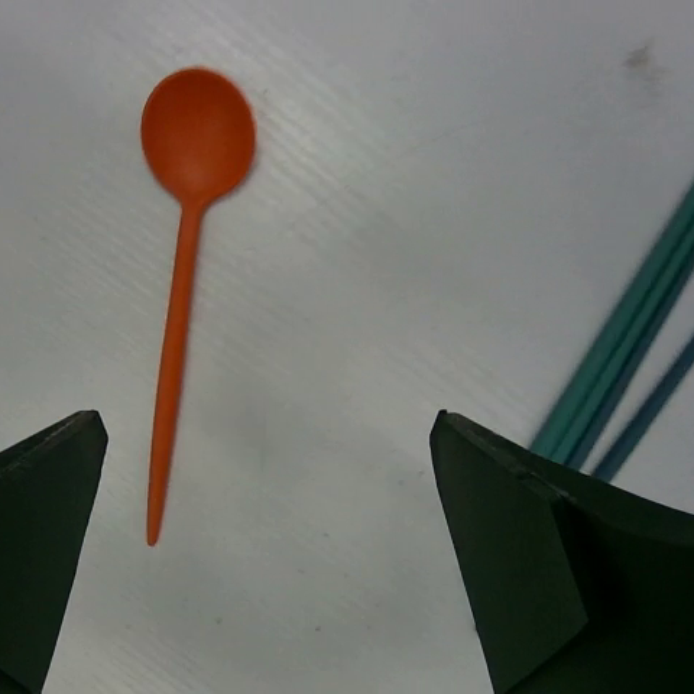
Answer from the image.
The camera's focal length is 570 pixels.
Prompt: How far does the arm still need to advance before the fingertips are even with the orange spoon at pixel [197, 123]?
Response: approx. 0.102 m

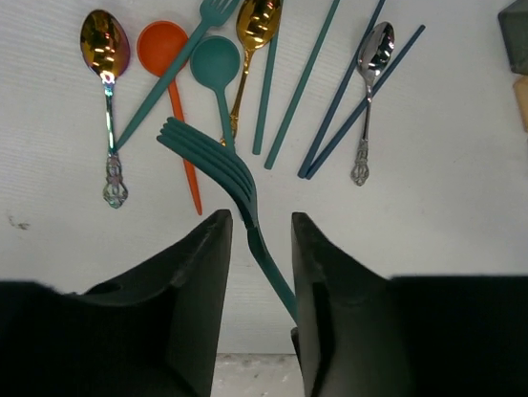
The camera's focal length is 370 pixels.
Prompt: How far does the arm still need to advance before the fingertips are even with the gold spoon at pixel [103, 42]?
Response: approx. 0.160 m

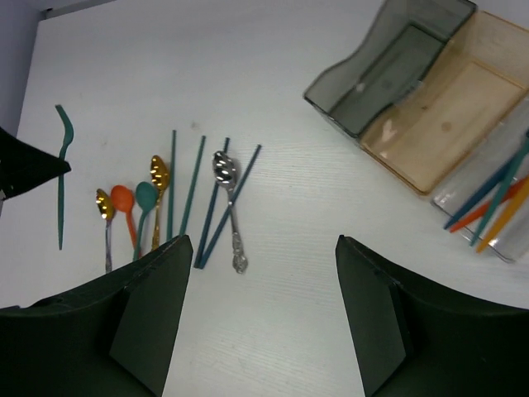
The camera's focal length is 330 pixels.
Prompt: How far does the arm still need to advance before the fingertips are even with the teal spoon at pixel [145, 192]?
Response: approx. 0.246 m

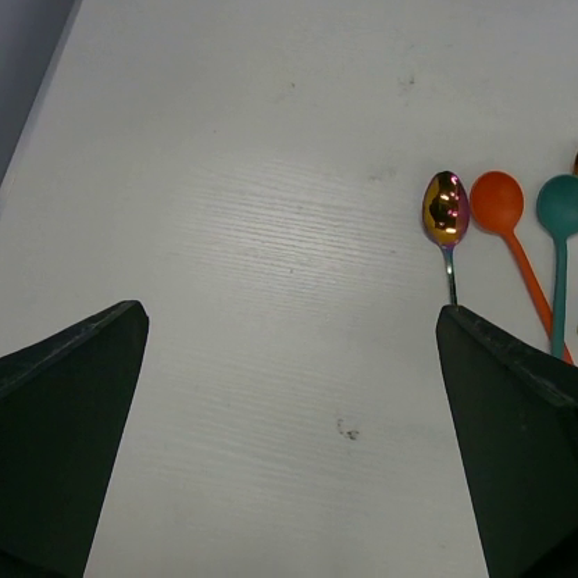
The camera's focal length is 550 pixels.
Prompt: How far does the arm still need to advance before the fingertips are even with the iridescent spoon at pixel [445, 206]?
Response: approx. 0.185 m

